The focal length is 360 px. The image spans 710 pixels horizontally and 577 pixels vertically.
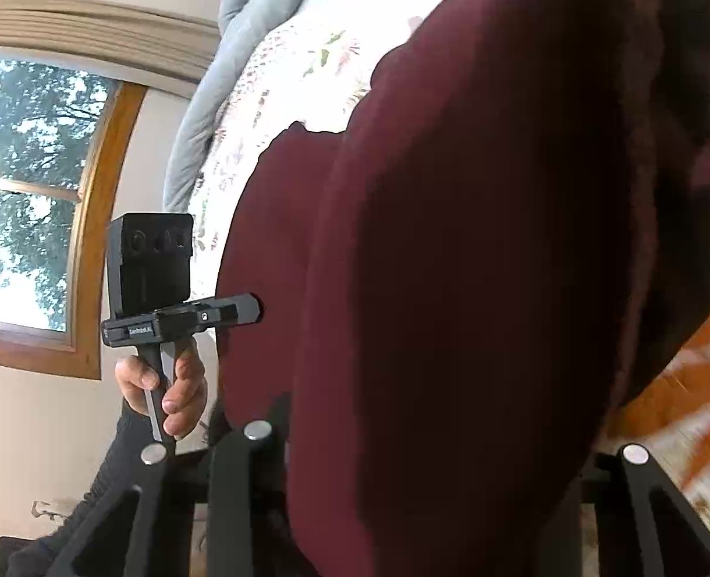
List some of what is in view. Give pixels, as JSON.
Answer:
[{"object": "window", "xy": [3, 198]}, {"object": "pants", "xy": [510, 221]}]

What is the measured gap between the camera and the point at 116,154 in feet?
4.29

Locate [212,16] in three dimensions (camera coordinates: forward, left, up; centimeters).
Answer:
(132.3, 77.8, 136.7)

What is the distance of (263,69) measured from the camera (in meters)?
0.74

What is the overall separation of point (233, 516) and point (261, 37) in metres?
0.99

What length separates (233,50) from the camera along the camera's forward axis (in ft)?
2.54

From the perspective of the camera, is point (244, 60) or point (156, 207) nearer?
point (244, 60)

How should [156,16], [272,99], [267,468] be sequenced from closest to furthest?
[267,468] < [272,99] < [156,16]

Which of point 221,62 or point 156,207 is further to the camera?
point 156,207

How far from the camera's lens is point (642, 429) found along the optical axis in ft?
0.44

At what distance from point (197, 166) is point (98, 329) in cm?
102.3

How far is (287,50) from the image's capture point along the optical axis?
0.68 metres

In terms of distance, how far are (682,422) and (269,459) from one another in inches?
7.60

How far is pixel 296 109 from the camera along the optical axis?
1.896ft

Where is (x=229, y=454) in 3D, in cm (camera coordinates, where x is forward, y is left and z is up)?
(7.4, 3.0, -3.9)

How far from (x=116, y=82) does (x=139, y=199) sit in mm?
604

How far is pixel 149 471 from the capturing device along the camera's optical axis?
0.211 feet

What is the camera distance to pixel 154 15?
3.584 feet
